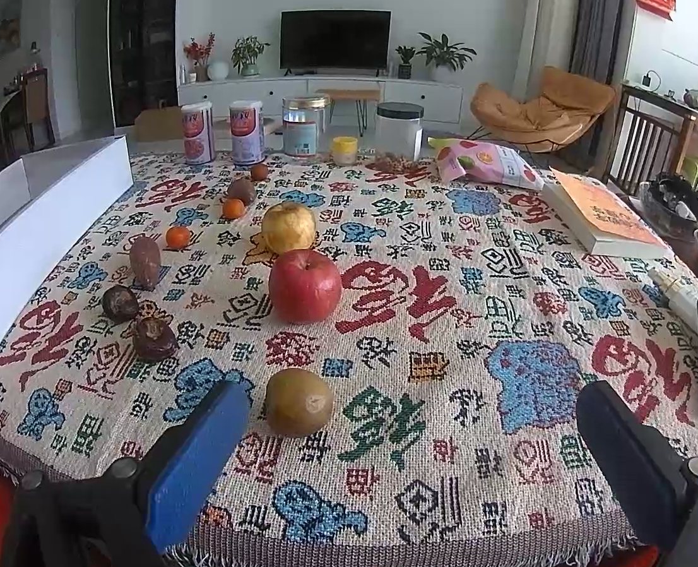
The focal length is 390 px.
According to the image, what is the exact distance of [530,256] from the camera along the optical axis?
0.44 meters

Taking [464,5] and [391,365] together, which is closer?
[391,365]

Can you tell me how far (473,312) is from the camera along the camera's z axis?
36.1cm

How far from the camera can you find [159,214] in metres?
0.54

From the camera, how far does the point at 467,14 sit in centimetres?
232.0

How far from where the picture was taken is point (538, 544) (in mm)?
182

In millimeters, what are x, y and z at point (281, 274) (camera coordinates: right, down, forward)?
(-58, -8, 329)

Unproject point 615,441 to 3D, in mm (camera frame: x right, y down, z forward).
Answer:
(63, 40, 72)

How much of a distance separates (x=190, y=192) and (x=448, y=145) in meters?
0.45

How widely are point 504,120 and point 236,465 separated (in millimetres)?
2055

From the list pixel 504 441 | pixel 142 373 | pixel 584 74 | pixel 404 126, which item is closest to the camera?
pixel 504 441

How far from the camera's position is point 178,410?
0.892 feet

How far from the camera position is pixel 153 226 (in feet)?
1.68

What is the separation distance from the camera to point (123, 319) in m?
0.34

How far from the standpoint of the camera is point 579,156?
2.15 meters

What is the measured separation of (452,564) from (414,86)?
292.0cm

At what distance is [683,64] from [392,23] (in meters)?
2.14

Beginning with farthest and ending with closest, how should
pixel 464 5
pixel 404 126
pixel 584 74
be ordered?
pixel 464 5 > pixel 584 74 > pixel 404 126

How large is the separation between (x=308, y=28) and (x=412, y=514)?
10.290 ft

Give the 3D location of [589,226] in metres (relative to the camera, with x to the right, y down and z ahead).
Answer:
(0.326, -0.077, 0.453)

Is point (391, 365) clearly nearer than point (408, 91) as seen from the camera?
Yes

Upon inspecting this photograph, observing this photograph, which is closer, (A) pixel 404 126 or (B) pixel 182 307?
(B) pixel 182 307

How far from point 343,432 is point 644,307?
0.36 m
